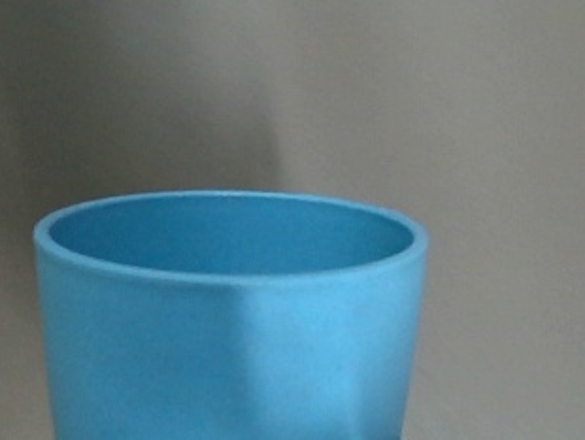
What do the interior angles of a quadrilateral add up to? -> 360 degrees
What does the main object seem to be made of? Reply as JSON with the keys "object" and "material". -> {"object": "round open-topped container", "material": "possibly plastic or painted ceramic"}
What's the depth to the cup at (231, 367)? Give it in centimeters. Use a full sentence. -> The picture puts the cup at (231, 367) at a depth of 11.6cm.
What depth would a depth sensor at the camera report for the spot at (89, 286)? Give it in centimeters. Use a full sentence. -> Along the camera's viewing axis, the spot at (89, 286) is 11.8cm out.
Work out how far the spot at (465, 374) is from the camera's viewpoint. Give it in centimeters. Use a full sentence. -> The spot at (465, 374) appears at a camera distance of 24.9cm.
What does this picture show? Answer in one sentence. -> It shows the upper part of a blue cup-like container against a plain grey background.
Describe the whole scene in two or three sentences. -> A blue, round, open-topped container that looks like a cup or pot stands in front of a plain greyish background. Its upper part is in view, with the bottom cut off by the edge of the photo. Soft shadows fall on the background, and the right side of the container is lit more brightly than the left.
